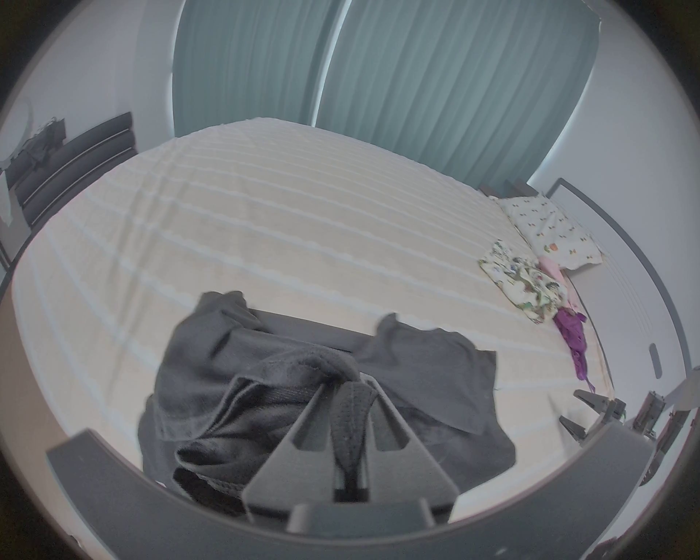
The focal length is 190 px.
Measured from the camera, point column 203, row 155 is 410 mm away.
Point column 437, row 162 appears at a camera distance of 1241 mm.
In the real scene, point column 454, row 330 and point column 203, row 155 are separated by 755 mm, point to point.
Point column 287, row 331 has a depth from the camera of 175 mm.
